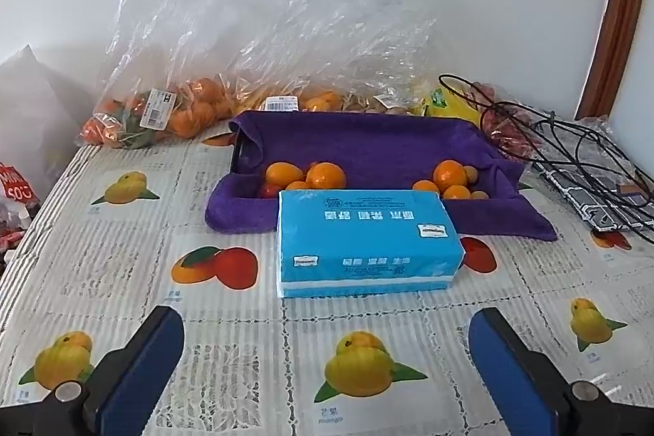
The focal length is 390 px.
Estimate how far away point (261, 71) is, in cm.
53.7
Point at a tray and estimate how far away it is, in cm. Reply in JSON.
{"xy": [371, 147], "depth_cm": 54.1}
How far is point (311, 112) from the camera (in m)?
0.54
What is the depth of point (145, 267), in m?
0.34
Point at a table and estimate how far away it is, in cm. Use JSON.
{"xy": [233, 404], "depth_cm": 24.5}
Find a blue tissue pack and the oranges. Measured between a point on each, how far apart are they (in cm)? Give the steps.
Blue tissue pack: pixel (368, 241), depth ≈ 31.0 cm
Oranges: pixel (327, 175), depth ≈ 41.2 cm
Gap in the image plane ≈ 6.9 cm
Depth gap = 41.2 - 31.0 = 10.2 cm
Straight-line distance = √(gap in the image plane² + depth gap²) = √(6.9² + 10.2²) = 12.3 cm
